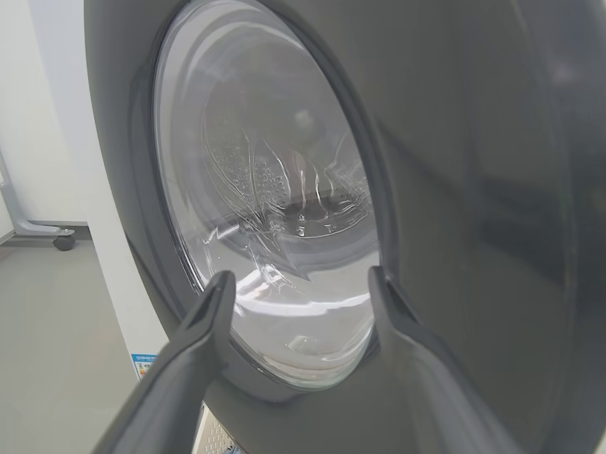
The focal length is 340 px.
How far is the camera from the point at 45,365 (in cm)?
70.9

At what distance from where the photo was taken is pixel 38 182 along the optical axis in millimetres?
1066

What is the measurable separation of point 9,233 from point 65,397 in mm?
745

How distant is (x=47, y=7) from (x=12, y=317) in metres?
0.83

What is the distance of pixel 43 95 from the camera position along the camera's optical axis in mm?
951

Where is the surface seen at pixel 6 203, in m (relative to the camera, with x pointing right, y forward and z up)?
(-0.965, 1.072, 0.078)

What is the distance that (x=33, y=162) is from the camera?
1.04m

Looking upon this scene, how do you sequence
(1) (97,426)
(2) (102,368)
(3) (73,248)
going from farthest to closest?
(3) (73,248) > (2) (102,368) > (1) (97,426)

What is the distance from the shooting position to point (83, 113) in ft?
1.29

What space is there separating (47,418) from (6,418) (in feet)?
0.25

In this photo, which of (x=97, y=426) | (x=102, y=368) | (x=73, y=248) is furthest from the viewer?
(x=73, y=248)

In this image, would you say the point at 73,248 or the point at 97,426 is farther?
the point at 73,248

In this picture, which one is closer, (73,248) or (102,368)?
(102,368)

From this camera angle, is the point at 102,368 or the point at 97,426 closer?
the point at 97,426

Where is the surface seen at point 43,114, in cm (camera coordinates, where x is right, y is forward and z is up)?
(-75.6, 97.3, 32.9)

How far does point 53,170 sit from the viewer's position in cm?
104.8

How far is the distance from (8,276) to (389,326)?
1.30m

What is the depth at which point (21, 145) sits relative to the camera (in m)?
1.01

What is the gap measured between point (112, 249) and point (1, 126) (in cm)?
87.4

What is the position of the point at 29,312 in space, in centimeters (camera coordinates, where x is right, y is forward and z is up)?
(-71.7, 85.8, -22.4)

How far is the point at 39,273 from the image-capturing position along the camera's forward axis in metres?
1.02

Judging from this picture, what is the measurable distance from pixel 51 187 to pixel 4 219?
0.626ft

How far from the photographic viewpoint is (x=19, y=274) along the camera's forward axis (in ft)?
3.30
